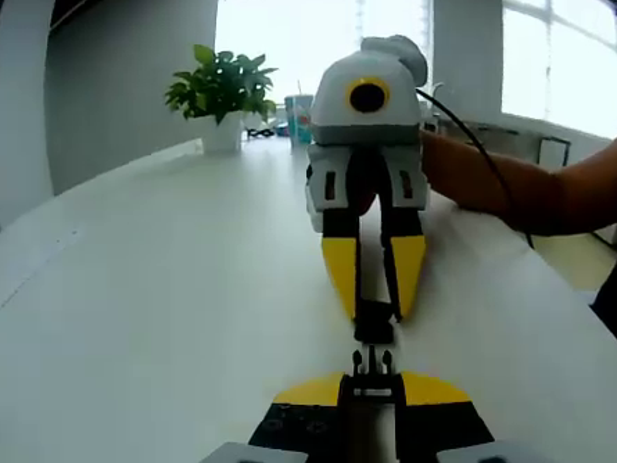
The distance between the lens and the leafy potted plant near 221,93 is 30.3 in.
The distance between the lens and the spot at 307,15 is 74.8 in.
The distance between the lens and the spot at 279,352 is 6.0 in.
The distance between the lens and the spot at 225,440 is 4.1 in.
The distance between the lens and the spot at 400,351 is 5.7 in.
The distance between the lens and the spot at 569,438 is 2.6 in.
